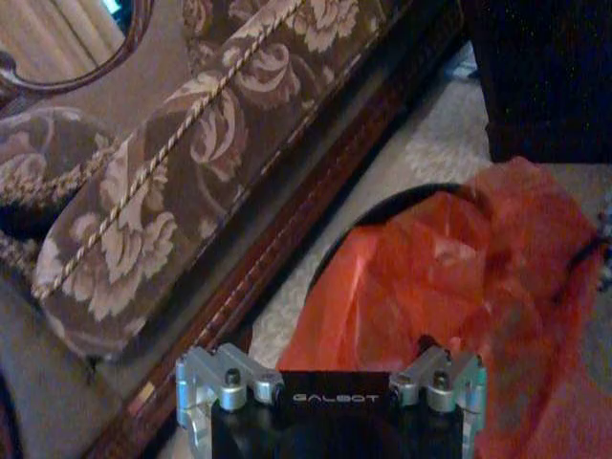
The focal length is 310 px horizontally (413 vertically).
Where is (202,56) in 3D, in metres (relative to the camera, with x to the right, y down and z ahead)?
(-0.426, -0.518, 1.214)

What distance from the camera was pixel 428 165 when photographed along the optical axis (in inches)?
33.98

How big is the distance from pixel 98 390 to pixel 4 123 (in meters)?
0.461

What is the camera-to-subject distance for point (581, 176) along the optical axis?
0.573 m

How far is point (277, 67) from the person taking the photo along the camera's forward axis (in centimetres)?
69.8

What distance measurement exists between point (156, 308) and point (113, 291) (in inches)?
3.17

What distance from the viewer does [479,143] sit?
790 millimetres

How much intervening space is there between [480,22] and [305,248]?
61.0 cm

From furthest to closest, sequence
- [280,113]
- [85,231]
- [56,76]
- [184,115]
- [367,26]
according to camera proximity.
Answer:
[56,76]
[367,26]
[280,113]
[184,115]
[85,231]

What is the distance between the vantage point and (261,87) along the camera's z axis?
0.682 m

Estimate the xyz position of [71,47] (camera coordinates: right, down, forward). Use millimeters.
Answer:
(-1269, -737, 1634)

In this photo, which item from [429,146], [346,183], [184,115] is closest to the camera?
[184,115]

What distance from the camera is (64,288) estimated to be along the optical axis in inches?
21.07

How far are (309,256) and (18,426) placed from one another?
679 millimetres

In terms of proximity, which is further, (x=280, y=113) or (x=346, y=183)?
(x=346, y=183)

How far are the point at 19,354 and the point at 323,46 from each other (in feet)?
2.522

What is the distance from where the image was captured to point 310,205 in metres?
0.857

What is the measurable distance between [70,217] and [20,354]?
0.201m

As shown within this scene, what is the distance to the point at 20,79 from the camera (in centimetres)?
121.9

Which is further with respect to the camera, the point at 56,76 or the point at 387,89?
the point at 56,76

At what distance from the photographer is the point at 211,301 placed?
0.745 metres

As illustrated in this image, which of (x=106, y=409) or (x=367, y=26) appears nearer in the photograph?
(x=106, y=409)

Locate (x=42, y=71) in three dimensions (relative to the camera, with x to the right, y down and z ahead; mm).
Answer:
(-1376, -622, 1585)
